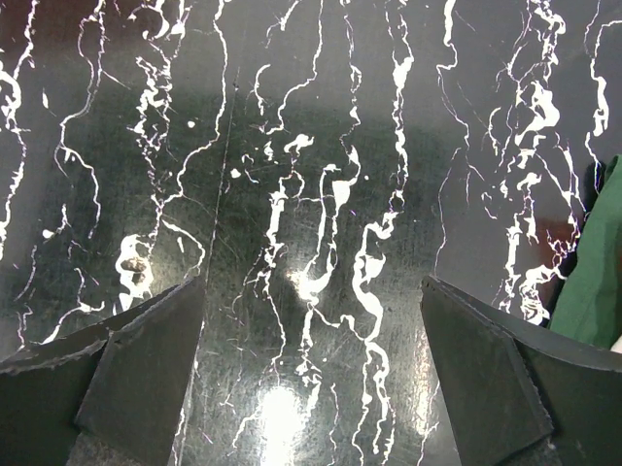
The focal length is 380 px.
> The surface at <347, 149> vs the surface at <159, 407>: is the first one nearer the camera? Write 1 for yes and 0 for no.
0
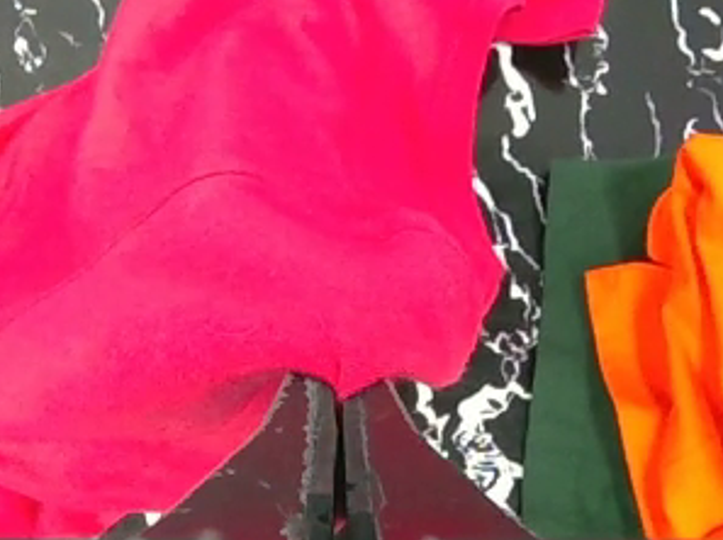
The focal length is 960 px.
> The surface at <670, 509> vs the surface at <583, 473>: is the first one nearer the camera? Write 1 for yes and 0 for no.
1
